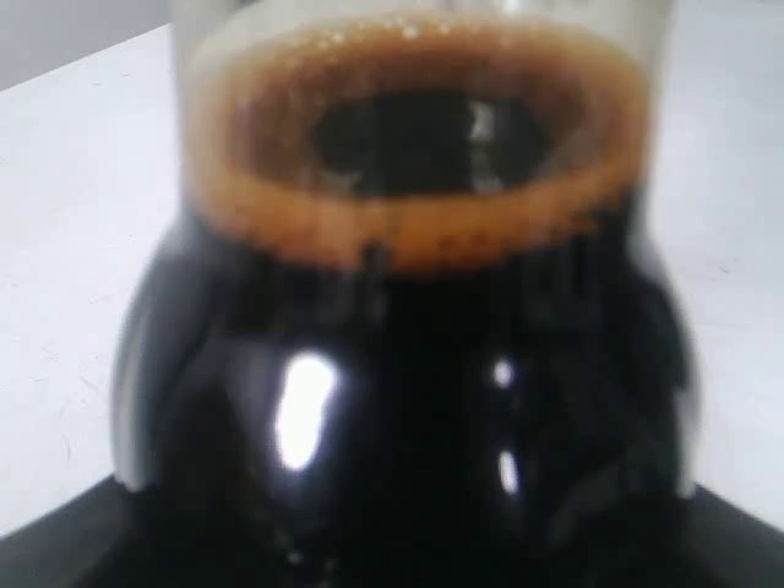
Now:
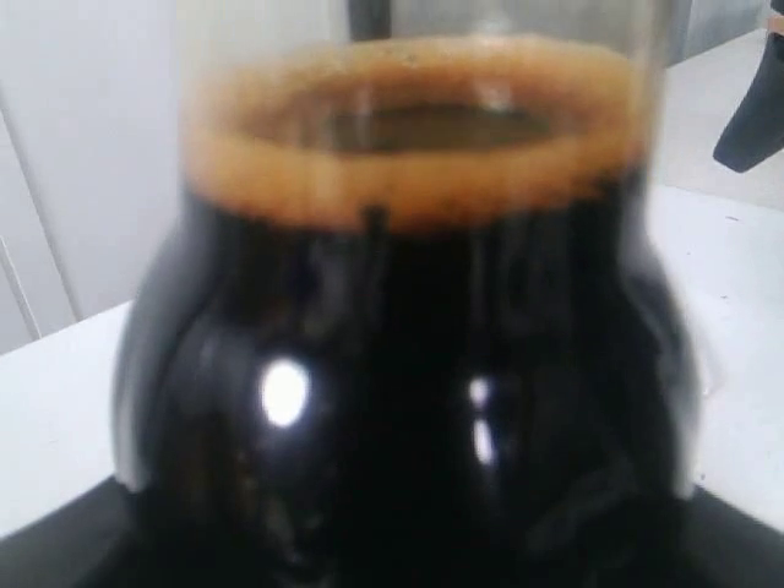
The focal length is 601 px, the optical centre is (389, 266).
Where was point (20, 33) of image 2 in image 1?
out of view
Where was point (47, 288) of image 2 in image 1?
out of view
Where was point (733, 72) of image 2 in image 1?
out of view
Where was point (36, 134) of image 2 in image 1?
out of view
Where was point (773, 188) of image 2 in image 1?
out of view
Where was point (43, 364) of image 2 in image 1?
out of view
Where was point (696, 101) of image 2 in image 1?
out of view
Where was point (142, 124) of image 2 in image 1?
out of view
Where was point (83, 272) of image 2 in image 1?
out of view
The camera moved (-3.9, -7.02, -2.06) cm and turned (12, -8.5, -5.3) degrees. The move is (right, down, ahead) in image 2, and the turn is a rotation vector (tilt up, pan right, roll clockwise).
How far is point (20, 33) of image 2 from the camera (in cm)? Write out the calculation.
Match in image 1: out of view, so can't triangulate
Depth by eye ≈ 80.6 cm
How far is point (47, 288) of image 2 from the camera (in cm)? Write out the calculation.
Match in image 1: out of view, so can't triangulate
Depth by eye ≈ 92.7 cm
